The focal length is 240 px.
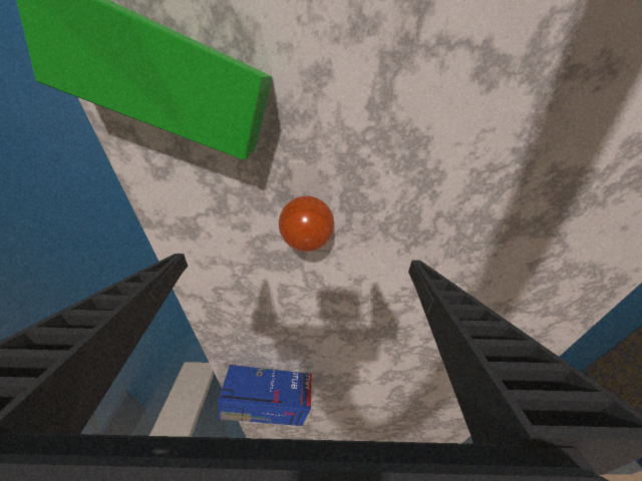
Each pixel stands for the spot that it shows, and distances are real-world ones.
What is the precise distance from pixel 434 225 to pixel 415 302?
0.106m

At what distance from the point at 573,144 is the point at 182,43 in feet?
0.875

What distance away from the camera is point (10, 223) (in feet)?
3.194

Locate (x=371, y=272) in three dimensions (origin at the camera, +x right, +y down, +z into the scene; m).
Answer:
(0.054, 0.034, 0.251)

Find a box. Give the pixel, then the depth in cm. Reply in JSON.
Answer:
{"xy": [265, 396], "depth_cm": 33.8}

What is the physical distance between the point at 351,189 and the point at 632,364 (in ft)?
7.590

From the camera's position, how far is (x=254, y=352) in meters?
0.342

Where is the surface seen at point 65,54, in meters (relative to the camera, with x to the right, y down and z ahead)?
(-0.132, -0.096, 0.121)

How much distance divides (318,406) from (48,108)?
1147mm

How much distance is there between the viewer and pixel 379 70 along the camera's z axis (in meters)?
0.151

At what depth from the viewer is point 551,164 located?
0.185 meters

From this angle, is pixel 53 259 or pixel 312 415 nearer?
pixel 312 415

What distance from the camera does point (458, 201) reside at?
204 millimetres

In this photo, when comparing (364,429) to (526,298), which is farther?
(364,429)

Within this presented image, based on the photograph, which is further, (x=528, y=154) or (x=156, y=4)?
(x=528, y=154)

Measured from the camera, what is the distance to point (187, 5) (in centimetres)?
13.4

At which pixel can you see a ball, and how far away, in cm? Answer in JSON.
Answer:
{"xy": [306, 223], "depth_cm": 16.8}

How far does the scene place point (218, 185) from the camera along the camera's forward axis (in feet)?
0.642

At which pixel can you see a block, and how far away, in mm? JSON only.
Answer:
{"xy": [145, 71], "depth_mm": 126}

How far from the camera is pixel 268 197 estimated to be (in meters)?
0.202
